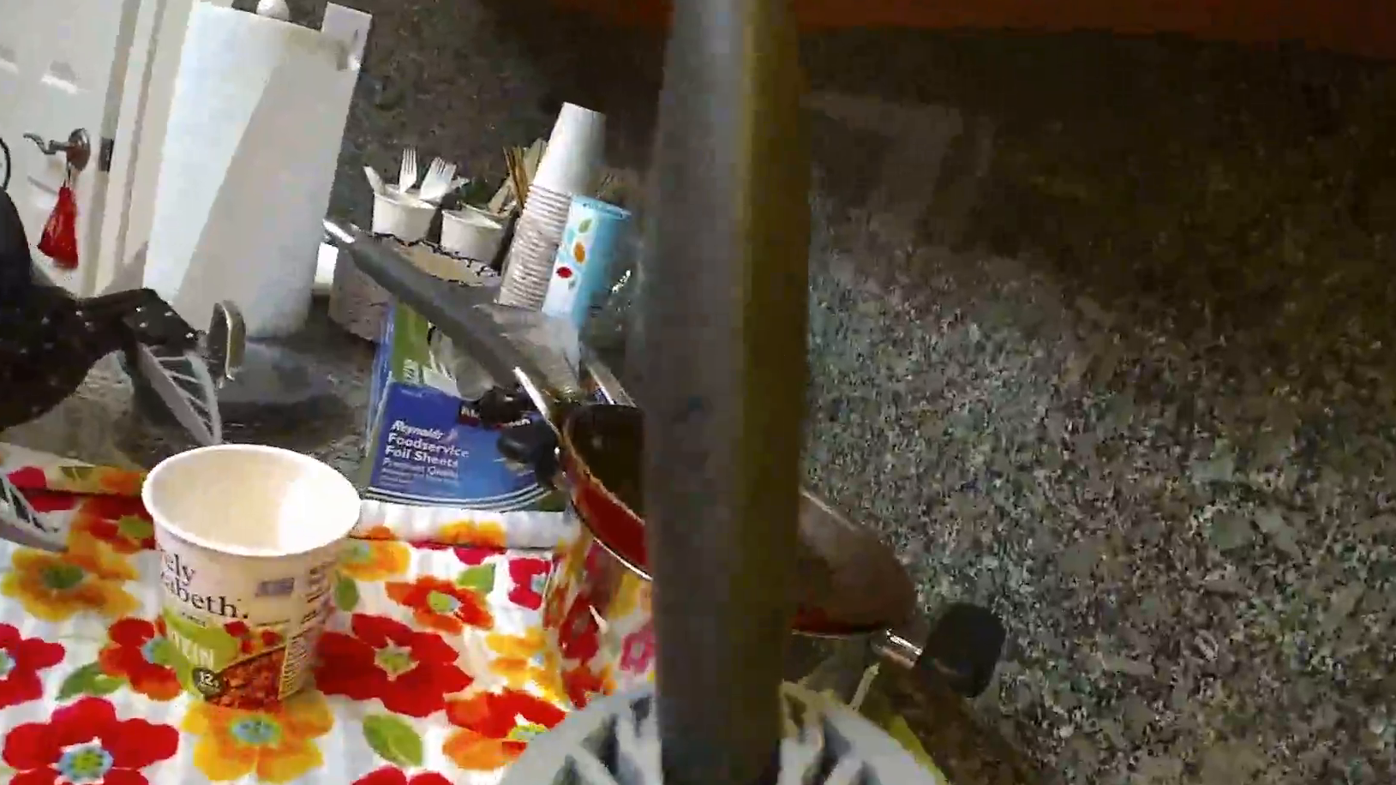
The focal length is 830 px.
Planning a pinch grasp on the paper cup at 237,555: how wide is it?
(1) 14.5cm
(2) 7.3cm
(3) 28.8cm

2

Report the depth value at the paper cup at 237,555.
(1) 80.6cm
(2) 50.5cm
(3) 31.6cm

3

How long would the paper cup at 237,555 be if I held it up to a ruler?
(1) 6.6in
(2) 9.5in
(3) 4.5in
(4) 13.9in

3

